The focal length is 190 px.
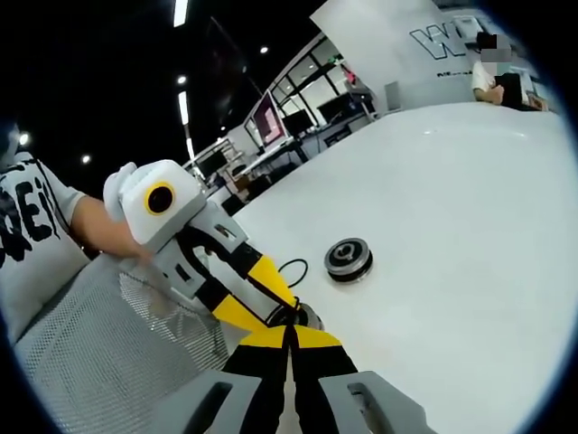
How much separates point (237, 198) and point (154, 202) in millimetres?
2844

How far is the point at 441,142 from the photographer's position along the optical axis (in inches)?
9.86

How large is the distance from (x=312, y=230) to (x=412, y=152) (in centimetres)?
24.6

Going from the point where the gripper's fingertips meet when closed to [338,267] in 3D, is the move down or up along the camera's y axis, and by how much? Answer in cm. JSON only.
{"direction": "up", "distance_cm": 3.1}

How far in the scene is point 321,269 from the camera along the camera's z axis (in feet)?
0.62

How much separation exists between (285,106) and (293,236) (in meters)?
3.84

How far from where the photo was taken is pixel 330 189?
13.55 inches

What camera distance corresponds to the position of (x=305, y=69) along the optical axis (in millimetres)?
2455

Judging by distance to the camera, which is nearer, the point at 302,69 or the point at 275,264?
the point at 275,264

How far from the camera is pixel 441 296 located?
0.10 metres

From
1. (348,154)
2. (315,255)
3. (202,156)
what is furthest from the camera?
(202,156)

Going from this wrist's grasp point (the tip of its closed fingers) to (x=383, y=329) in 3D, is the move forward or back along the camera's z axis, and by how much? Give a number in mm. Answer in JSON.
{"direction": "back", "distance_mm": 21}

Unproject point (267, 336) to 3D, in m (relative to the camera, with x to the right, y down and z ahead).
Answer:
(-0.011, 0.053, 0.084)

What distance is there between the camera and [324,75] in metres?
2.36

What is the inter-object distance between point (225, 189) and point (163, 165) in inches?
116.63

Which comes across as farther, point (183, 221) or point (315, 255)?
point (315, 255)

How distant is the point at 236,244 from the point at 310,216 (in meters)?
0.17

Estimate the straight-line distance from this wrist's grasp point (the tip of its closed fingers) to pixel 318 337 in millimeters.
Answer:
41

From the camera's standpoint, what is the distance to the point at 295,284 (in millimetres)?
192

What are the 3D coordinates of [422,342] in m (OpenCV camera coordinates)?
(0.079, 0.068, 0.081)

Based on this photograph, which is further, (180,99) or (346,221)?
(180,99)

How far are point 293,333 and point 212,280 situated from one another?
0.253 feet

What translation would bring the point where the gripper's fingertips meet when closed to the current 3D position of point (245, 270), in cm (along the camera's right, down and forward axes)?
(-3.9, -3.1, 1.6)

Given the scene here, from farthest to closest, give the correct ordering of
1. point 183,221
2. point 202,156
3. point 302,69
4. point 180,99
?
1. point 202,156
2. point 302,69
3. point 180,99
4. point 183,221

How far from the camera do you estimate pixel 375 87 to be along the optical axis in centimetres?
148.3

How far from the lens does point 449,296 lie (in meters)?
0.09

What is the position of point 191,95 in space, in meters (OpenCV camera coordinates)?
(-1.553, -2.117, 2.146)
